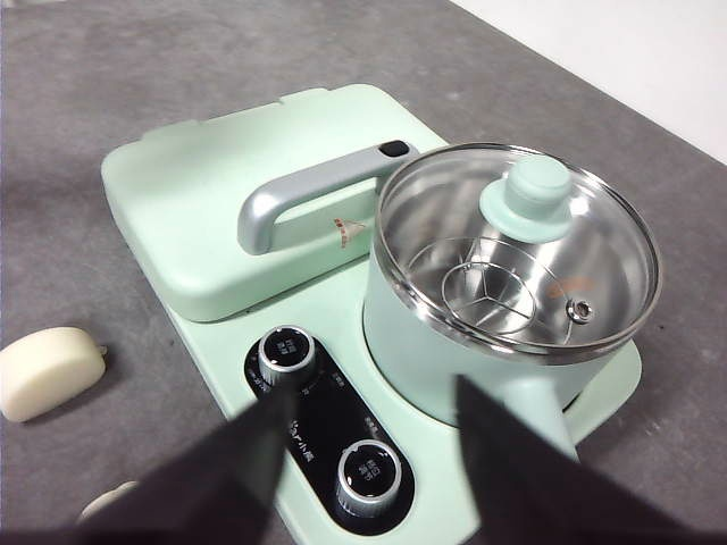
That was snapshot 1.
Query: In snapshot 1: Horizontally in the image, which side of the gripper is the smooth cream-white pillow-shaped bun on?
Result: left
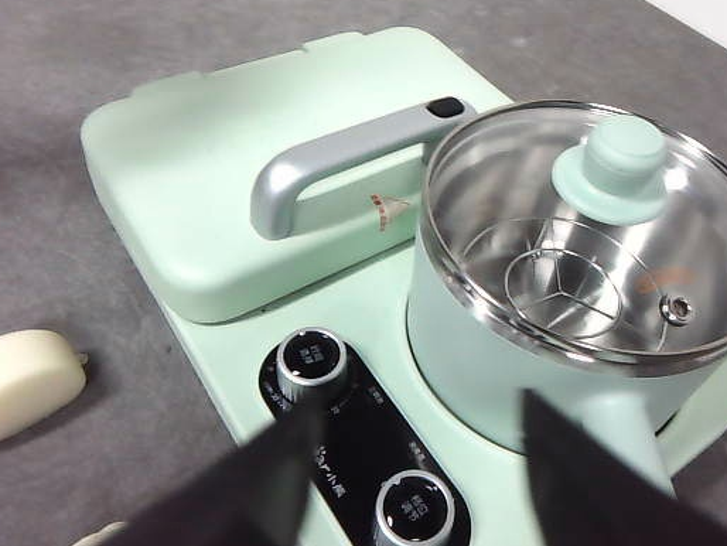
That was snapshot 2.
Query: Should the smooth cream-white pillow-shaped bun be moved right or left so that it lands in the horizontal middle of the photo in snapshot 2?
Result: right
